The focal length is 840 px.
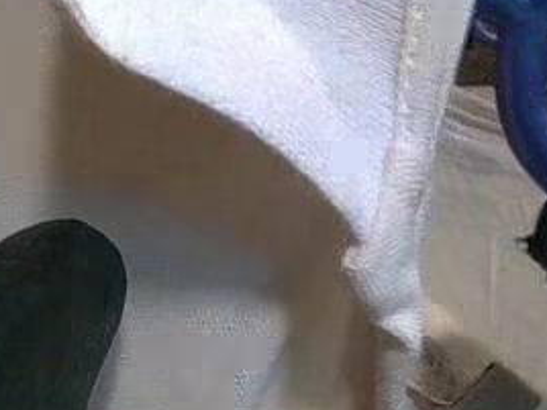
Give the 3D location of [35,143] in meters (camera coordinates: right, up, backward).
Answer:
(-0.032, 0.008, -0.114)

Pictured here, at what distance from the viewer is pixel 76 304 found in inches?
3.37

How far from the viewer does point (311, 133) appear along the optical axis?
89 mm

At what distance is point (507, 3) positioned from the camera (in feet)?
0.318

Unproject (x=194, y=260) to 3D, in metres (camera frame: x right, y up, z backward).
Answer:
(-0.010, -0.008, -0.111)

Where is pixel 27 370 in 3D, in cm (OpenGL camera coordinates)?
(-2.2, -1.5, -7.4)

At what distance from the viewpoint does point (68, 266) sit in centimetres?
8.7

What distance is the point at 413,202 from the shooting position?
0.303ft

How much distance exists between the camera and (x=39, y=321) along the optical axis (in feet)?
0.256

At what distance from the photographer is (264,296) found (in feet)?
0.364

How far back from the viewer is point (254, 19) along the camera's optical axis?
0.092m

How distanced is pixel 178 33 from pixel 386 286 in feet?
0.120

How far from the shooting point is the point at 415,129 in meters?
0.090
